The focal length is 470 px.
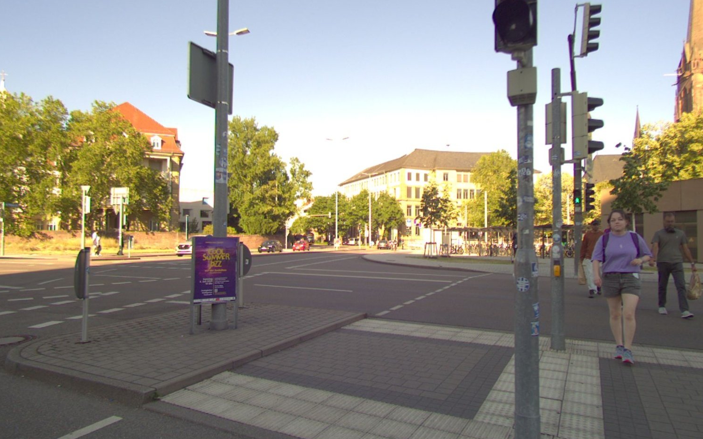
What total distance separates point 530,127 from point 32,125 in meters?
65.5

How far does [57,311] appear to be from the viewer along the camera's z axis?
28.8 ft

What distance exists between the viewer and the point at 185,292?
11.5 m

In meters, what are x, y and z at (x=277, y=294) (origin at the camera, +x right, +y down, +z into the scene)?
(-1.75, 1.73, 11.08)

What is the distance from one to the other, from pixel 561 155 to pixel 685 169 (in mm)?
74441

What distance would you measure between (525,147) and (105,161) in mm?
64459

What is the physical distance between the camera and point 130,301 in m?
10.1

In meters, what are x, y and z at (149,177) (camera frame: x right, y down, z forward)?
(-26.89, -5.46, 61.86)

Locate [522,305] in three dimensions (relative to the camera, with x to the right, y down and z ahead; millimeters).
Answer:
(3437, 1678, 9475)

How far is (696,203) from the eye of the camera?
2584 cm

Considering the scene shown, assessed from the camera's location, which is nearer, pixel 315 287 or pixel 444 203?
pixel 315 287

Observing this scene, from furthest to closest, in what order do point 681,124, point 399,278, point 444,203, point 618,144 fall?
1. point 681,124
2. point 444,203
3. point 618,144
4. point 399,278

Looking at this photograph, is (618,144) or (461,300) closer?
(461,300)

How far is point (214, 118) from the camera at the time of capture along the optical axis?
6381 mm

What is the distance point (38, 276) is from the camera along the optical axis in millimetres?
15432

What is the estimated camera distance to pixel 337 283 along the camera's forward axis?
13.3 metres

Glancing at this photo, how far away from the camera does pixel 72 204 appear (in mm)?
55162

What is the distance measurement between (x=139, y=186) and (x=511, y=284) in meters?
59.7

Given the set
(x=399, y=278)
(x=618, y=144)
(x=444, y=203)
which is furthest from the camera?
(x=444, y=203)

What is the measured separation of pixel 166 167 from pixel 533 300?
7556 centimetres

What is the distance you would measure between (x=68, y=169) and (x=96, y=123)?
27.5 ft

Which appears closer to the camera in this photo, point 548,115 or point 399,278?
point 548,115

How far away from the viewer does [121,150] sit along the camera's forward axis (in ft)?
195
